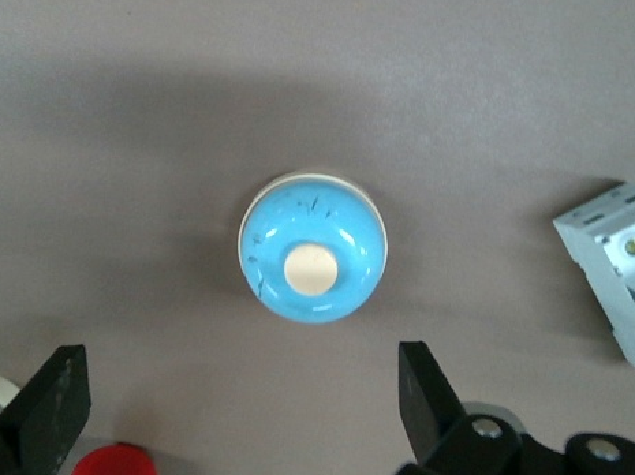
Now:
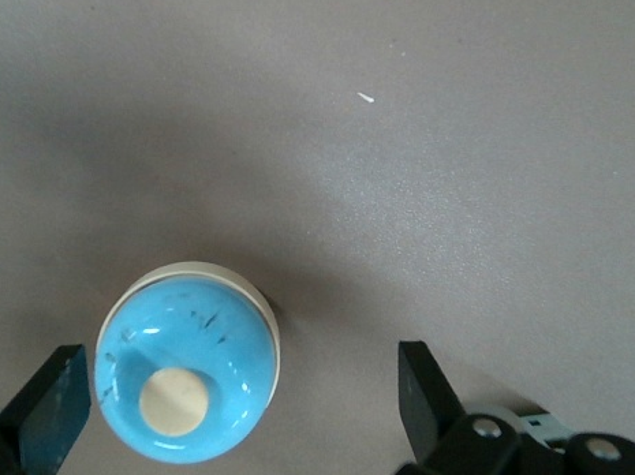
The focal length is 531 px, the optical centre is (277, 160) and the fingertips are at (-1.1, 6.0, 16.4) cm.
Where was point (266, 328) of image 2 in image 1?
[360, 197]
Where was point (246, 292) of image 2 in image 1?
[333, 178]
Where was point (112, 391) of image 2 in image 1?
[264, 281]
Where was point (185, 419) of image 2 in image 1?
[324, 279]
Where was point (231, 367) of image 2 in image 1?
[343, 232]
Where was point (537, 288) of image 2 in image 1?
[576, 84]
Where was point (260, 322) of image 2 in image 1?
[353, 194]
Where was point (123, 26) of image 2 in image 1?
[157, 16]
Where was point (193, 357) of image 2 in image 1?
[312, 234]
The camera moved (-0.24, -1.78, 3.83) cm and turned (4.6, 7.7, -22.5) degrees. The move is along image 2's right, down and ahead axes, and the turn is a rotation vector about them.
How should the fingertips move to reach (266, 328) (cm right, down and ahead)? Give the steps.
In image 1: (360, 197)
Lens distortion: small
Without the rotation = (360, 197) rotated by (-4.6, -7.7, 22.5) degrees = (262, 254)
Shift in y = 254 - 328 = -74 px
Pixels from centre = 254 - 160 = 94 px
Depth = (focal length · move down - pixels from centre · move ahead) / shift = (531 · (-1.78) - 94 · 3.83) / (-74) = (-945.18 - 360.02) / (-74) = -1305.2 / (-74) = 17.6 cm
Right of the camera = (x - centre x) · depth / focal length = (266 - 277) · 17.6 / 531 = -0.4 cm
Down from the camera = (y - centre y) · depth / focal length = (328 - 160) · 17.6 / 531 = 5.6 cm
From the fingertips = (right, down, depth) - fingertips = (-0.4, 5.6, 17.6) - (-1.1, 6.0, 16.4) = (0.7, -0.4, 1.2) cm
Between the fingers? maybe
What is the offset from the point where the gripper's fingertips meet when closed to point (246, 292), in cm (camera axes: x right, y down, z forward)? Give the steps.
In image 1: (333, 178)
Lens distortion: small
Without the rotation = (333, 178) rotated by (-4.6, -7.7, 22.5) degrees = (244, 226)
Shift in y = 226 - 292 = -66 px
Pixels from centre = 226 - 160 = 66 px
Depth = (focal length · move down - pixels from centre · move ahead) / shift = (531 · (-1.78) - 66 · 3.83) / (-66) = (-945.18 - 252.78) / (-66) = -1197.96 / (-66) = 18.2 cm
Right of the camera = (x - centre x) · depth / focal length = (246 - 277) · 18.2 / 531 = -1.1 cm
Down from the camera = (y - centre y) · depth / focal length = (292 - 160) · 18.2 / 531 = 4.5 cm
From the fingertips = (right, down, depth) - fingertips = (-1.1, 4.5, 18.2) - (-1.1, 6.0, 16.4) = (0.0, -1.5, 1.8) cm
Between the fingers? no
